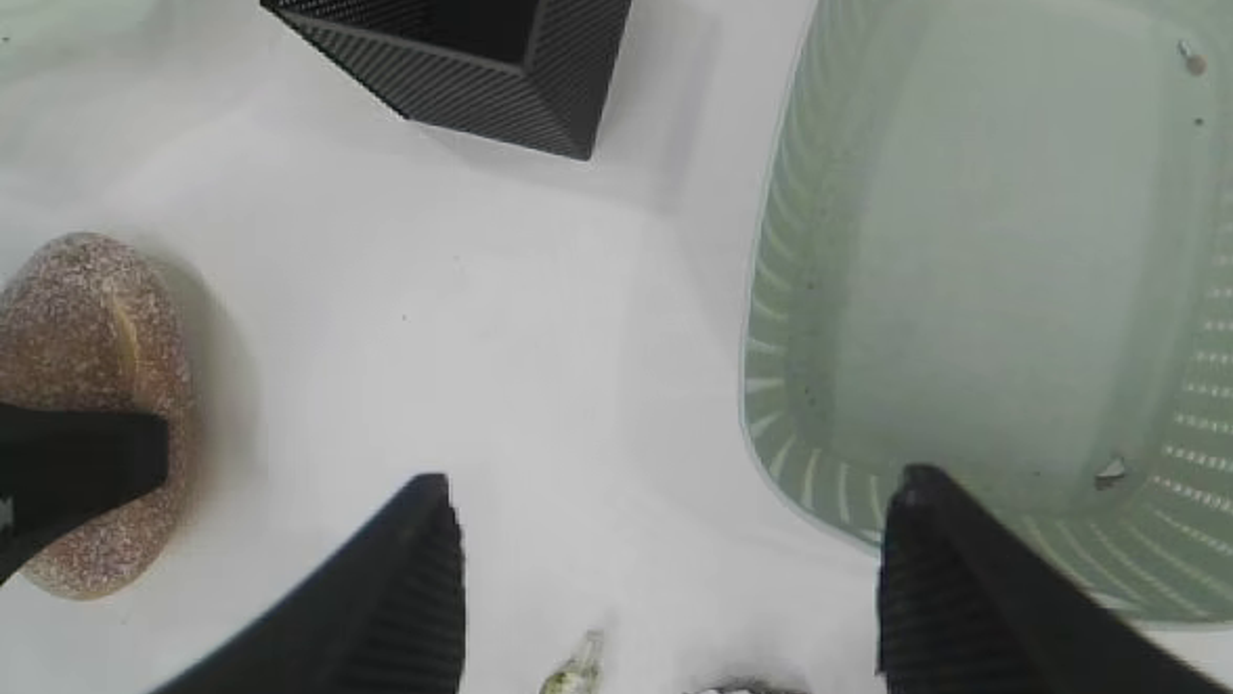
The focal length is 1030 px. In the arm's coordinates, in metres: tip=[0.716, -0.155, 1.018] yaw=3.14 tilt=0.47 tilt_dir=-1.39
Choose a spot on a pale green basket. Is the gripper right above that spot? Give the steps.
Pale green basket: pixel (1051, 248)
Going straight down, the gripper lands at: (716, 377)
Gap right in the picture ~ 0.113 m
Gap up in the picture ~ 0.043 m
Picture right, in the arm's axes = (cos(yaw), sin(yaw)) = (cos(3.14), sin(3.14)) = (-1.000, 0.002)
Picture up, in the arm's axes = (-sin(yaw), cos(yaw)) = (-0.002, -1.000)
Move = gap right * picture right + gap up * picture up = 0.113 * (-1.000, 0.002) + 0.043 * (-0.002, -1.000) = (-0.113, -0.043) m
New position = tip + move = (0.716, -0.155) + (-0.113, -0.043) = (0.603, -0.198) m
Length of the move = sqrt((-0.113)**2 + (-0.043)**2) = 0.121 m
Lined up (within 0.02 m)? 0.121 >= 0.02, so no
